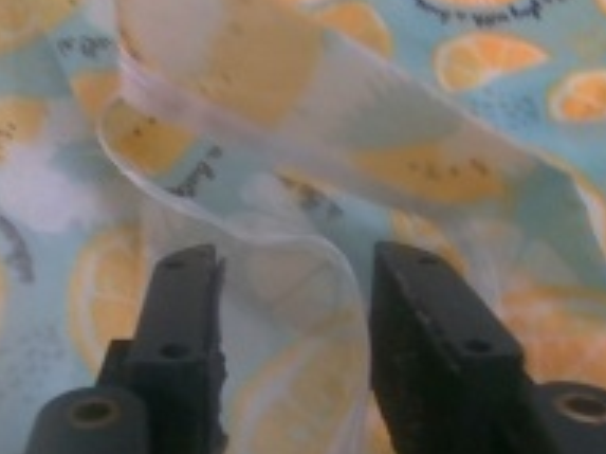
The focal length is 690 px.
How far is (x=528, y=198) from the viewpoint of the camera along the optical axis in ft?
0.455

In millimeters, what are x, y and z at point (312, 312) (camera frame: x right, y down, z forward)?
(1, 16, 128)

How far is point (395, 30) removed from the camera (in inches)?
7.79

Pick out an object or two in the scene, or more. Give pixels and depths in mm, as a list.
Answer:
- bag (261, 87): 155 mm

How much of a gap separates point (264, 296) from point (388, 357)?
43mm

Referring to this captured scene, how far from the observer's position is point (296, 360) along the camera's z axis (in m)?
0.121

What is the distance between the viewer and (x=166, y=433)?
74 millimetres

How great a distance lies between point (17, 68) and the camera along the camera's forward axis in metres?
0.182

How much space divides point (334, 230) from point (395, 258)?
43mm

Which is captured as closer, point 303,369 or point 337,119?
point 303,369

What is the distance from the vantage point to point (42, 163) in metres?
0.164

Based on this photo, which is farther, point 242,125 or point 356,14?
point 356,14

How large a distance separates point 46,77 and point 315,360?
0.112 metres

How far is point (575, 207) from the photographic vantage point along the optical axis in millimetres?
136

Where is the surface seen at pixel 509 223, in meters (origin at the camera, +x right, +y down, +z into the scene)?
(0.040, 0.000, 0.140)

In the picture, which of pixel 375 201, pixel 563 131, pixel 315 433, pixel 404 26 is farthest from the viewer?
pixel 404 26

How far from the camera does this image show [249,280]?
0.134 metres

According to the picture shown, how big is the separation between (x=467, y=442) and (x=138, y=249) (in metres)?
0.096
